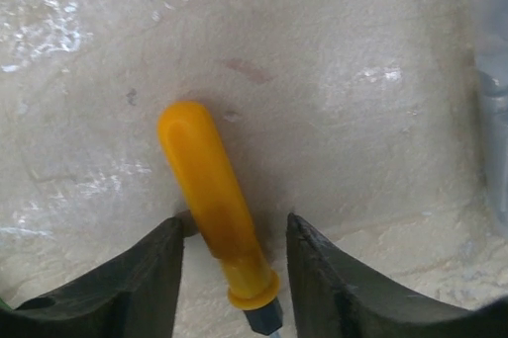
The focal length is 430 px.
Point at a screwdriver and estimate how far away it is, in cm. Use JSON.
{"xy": [190, 140], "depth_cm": 12.4}
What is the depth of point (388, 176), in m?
0.144
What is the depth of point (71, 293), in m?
0.079
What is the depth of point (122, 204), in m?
0.147
